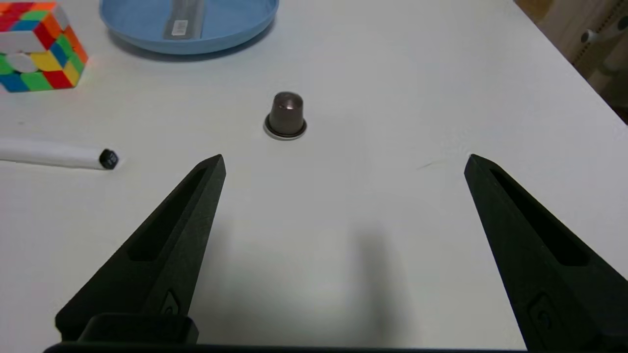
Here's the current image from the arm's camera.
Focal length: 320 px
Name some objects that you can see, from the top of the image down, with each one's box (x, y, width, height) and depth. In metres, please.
1. blue plate: [100, 0, 179, 54], 0.381 m
2. rubik's cube: [0, 2, 88, 90], 0.265 m
3. white marker: [0, 138, 119, 32], 0.231 m

